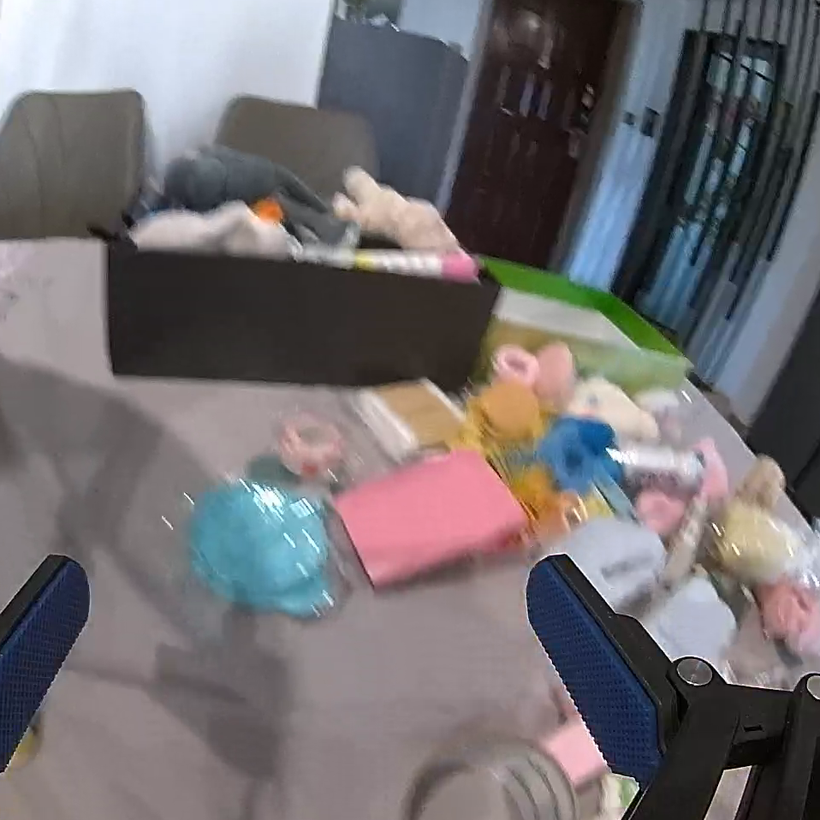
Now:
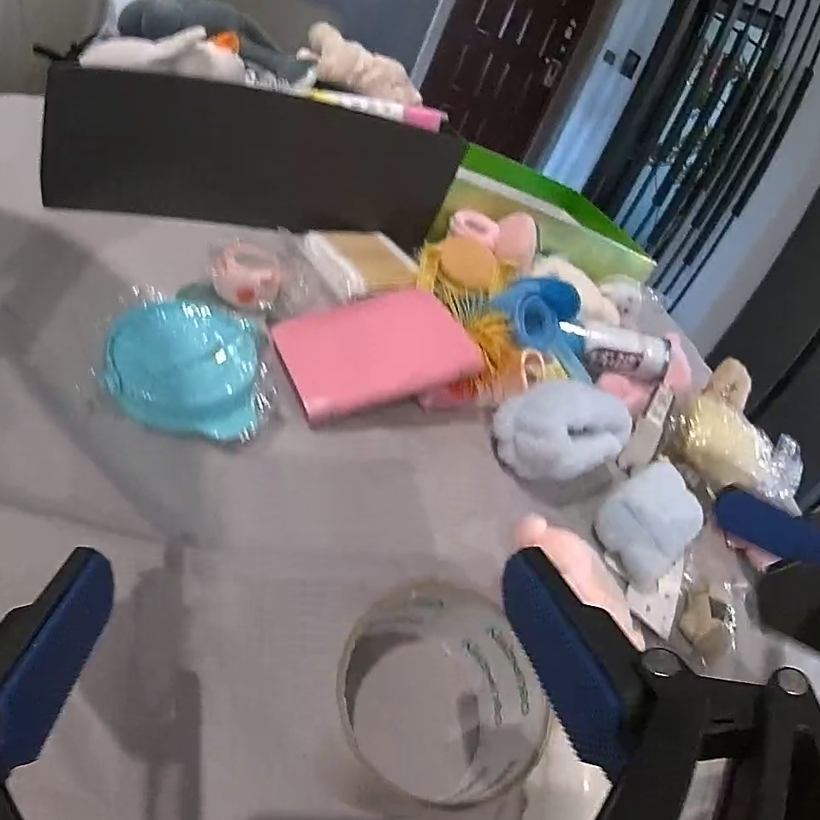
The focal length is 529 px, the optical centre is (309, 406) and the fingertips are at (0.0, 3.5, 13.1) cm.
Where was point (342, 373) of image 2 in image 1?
[401, 541]
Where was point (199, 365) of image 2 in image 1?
[274, 546]
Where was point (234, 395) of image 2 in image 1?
[307, 573]
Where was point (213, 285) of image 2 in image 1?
[279, 458]
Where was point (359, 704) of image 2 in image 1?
out of view
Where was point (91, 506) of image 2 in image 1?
[187, 680]
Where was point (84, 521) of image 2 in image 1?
[181, 693]
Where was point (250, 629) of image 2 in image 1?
[326, 780]
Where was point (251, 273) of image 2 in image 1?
[313, 449]
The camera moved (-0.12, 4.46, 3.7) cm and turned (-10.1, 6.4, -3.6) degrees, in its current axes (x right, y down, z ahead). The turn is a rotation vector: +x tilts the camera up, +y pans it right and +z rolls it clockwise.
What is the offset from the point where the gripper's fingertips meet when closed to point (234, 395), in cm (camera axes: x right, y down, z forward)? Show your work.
In image 1: (307, 573)
Lens distortion: too large to triangulate
Estimated depth ≈ 24.0 cm
Right of the camera = (x − centre x) × depth ÷ focal length = (234 − 309) × 24.0 ÷ 529 = -3.4 cm
Down from the camera = (y − centre y) × depth ÷ focal length = (395 − 406) × 24.0 ÷ 529 = -0.5 cm
Offset = (right, down, depth) − fingertips = (-3.4, -0.5, 24.0) − (0.0, 3.5, 13.1) = (-3.4, -4.0, 10.9) cm
Would closing now pinch that exact spot? no
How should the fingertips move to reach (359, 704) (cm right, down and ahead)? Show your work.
In image 1: out of view, so can't triangulate
Estimated depth ≈ 17.4 cm
Right of the camera ≈ 1.9 cm
Down from the camera ≈ 11.1 cm
Offset = (right, down, depth) − fingertips = (1.9, 11.1, 17.4) − (0.0, 3.5, 13.1) = (1.9, 7.6, 4.3) cm
Would closing now pinch that exact spot? no
